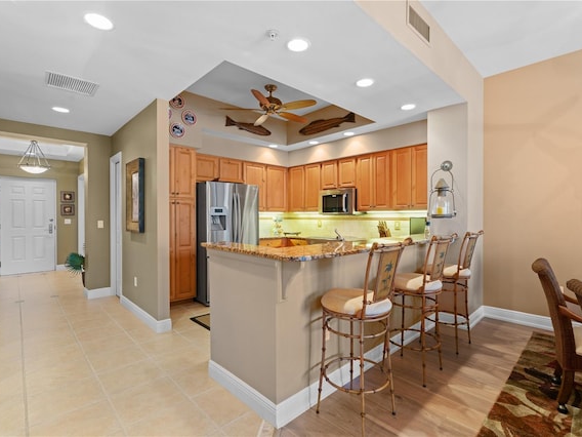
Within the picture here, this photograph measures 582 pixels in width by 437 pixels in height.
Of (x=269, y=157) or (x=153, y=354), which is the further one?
(x=269, y=157)

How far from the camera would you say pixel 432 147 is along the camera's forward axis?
12.6 ft

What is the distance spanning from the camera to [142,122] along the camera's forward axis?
12.6 ft

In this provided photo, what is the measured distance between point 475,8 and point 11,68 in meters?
4.05

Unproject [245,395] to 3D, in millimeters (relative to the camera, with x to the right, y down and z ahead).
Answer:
(-313, 1215, 2144)

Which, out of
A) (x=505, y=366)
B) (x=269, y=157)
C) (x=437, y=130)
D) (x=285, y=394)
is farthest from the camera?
(x=269, y=157)

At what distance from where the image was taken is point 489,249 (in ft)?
12.6

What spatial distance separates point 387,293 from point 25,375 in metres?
2.94

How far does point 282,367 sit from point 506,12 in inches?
134

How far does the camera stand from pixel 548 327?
3.41 metres

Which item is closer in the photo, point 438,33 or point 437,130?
point 438,33

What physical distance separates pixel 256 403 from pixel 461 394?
1463 mm

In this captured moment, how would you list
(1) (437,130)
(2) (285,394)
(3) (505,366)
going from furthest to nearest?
(1) (437,130), (3) (505,366), (2) (285,394)

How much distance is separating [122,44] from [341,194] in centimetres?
372

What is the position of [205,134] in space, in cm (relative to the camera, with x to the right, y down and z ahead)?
(-139, -136, 508)

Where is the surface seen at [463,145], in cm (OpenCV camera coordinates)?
(199, -84, 355)

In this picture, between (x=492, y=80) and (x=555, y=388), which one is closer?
(x=555, y=388)

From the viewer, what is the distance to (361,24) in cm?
207

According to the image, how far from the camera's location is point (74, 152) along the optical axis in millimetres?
6502

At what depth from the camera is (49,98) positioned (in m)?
3.45

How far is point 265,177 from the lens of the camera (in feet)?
19.8

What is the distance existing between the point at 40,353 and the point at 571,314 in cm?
426

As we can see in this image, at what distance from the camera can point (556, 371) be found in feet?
7.69
